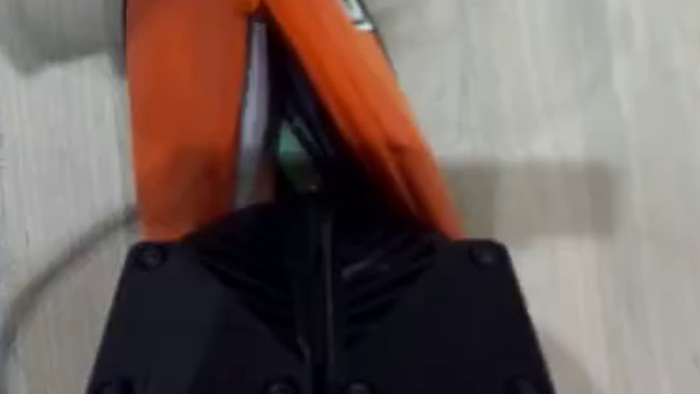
Q: How far is the bag at (249, 71) from where the picture was taken? In cm, please.
A: The z-distance from the camera to the bag at (249, 71) is 19.4cm.
Q: I'd like to know which is nearer the camera: the point at (622, 257) or the point at (220, 80).
A: The point at (622, 257) and the point at (220, 80) differ in depth, and the closer of them is the point at (220, 80).
Q: Do you think the point at (684, 272) or the point at (188, 192) is closer to the camera?
A: In this photo, of the point at (684, 272) and the point at (188, 192), the one closer to the camera is the point at (188, 192).
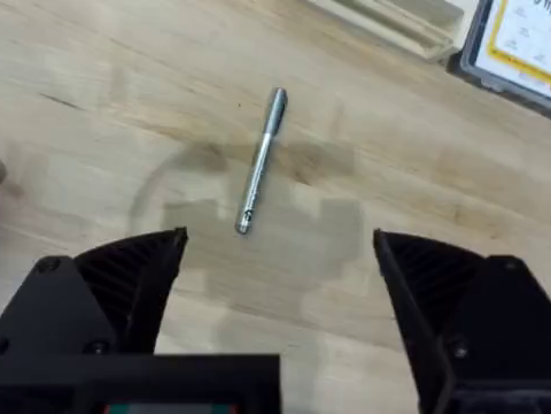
Q: How far is the pen at (261, 160) from where the picture was taken? In cm, please.
A: The z-distance from the camera to the pen at (261, 160) is 39.5cm.
Q: I'd like to know which is nearer the camera: the point at (418, 168) or the point at (155, 43).
A: The point at (418, 168) and the point at (155, 43) differ in depth, and the closer of them is the point at (155, 43).
Q: Do you think the point at (202, 313) or the point at (85, 361) is closer to the camera?
A: In this photo, of the point at (202, 313) and the point at (85, 361), the one closer to the camera is the point at (85, 361).
